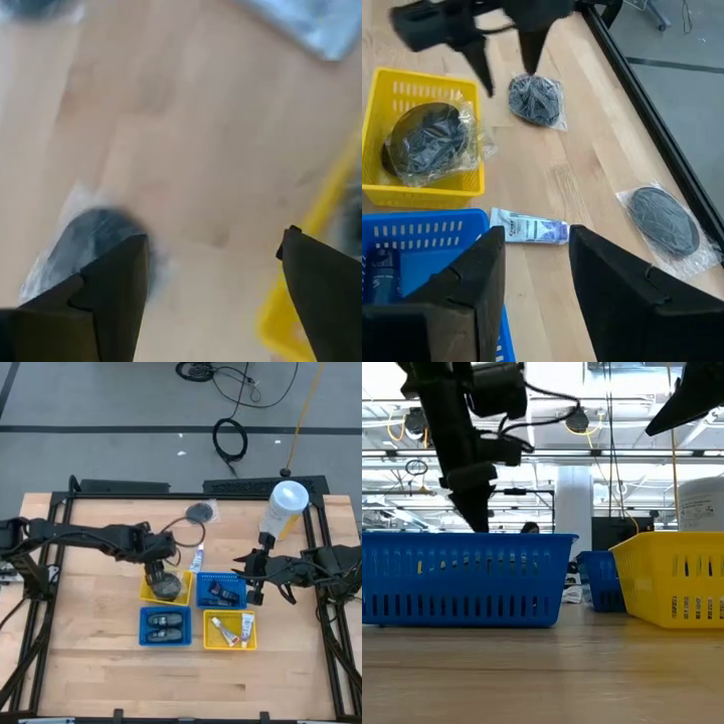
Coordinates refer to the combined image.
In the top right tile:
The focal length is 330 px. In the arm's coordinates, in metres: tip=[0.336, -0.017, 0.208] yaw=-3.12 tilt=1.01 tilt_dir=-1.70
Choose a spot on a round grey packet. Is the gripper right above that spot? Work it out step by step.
Round grey packet: at (428, 141)
Going straight down, the gripper lands at: (458, 348)
Gap right in the picture ≈ -0.051 m
Gap up in the picture ≈ 0.161 m
Picture right, in the arm's axes = (cos(yaw), sin(yaw)) = (cos(-3.12), sin(-3.12)) = (-1.000, -0.022)
Picture up, in the arm's axes = (-sin(yaw), cos(yaw)) = (0.022, -1.000)
Move = gap right × picture right + gap up × picture up = -0.051 × (-1.000, -0.022) + 0.161 × (0.022, -1.000) = (0.055, -0.160) m
New position = tip + move = (0.336, -0.017) + (0.055, -0.160) = (0.391, -0.177) m
Length of the move = √(0.055² + (-0.160)²) = 0.169 m
Lined up (within 0.02 m)? 0.169 ≥ 0.02, so no
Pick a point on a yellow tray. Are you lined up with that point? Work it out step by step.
Yellow tray: at (368, 176)
Going straight down, the gripper lands at: (458, 348)
Gap right in the picture ≈ -0.101 m
Gap up in the picture ≈ 0.134 m
Picture right, in the arm's axes = (cos(yaw), sin(yaw)) = (cos(-3.12), sin(-3.12)) = (-1.000, -0.022)
Picture up, in the arm's axes = (-sin(yaw), cos(yaw)) = (0.022, -1.000)
Move = gap right × picture right + gap up × picture up = -0.101 × (-1.000, -0.022) + 0.134 × (0.022, -1.000) = (0.104, -0.132) m
New position = tip + move = (0.336, -0.017) + (0.104, -0.132) = (0.440, -0.149) m
Length of the move = √(0.104² + (-0.132)²) = 0.168 m
Lined up (within 0.02 m)? 0.168 ≥ 0.02, so no
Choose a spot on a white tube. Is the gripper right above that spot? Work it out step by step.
White tube: at (528, 231)
Going straight down, the gripper lands at: (458, 348)
Gap right in the picture ≈ 0.060 m
Gap up in the picture ≈ 0.110 m
Picture right, in the arm's axes = (cos(yaw), sin(yaw)) = (cos(-3.12), sin(-3.12)) = (-1.000, -0.022)
Picture up, in the arm's axes = (-sin(yaw), cos(yaw)) = (0.022, -1.000)
Move = gap right × picture right + gap up × picture up = 0.060 × (-1.000, -0.022) + 0.110 × (0.022, -1.000) = (-0.058, -0.111) m
New position = tip + move = (0.336, -0.017) + (-0.058, -0.111) = (0.278, -0.128) m
Length of the move = √((-0.058)² + (-0.111)²) = 0.125 m
Lined up (within 0.02 m)? 0.125 ≥ 0.02, so no
